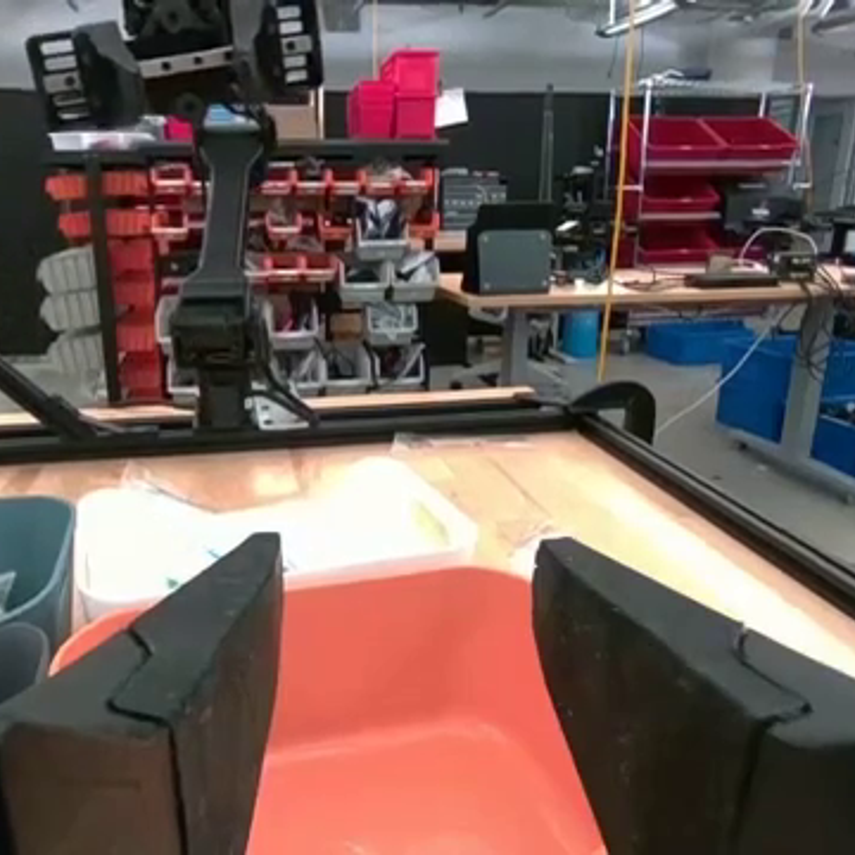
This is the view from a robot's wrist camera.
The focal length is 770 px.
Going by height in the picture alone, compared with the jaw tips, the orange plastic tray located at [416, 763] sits lower.
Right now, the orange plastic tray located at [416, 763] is 11.5 in from the gripper tips.
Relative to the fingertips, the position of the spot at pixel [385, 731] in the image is lower.
